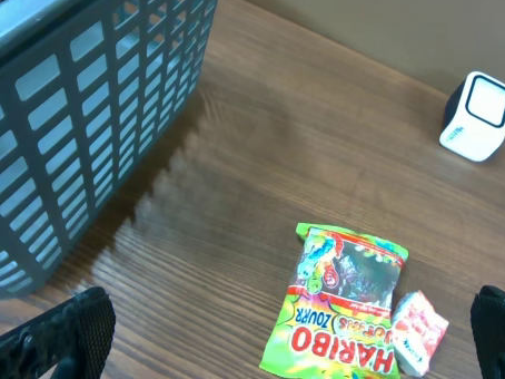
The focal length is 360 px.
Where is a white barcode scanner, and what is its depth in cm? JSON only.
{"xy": [479, 104], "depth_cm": 58.3}
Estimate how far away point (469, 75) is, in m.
0.604
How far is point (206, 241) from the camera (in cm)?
40.2
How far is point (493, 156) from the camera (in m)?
0.636
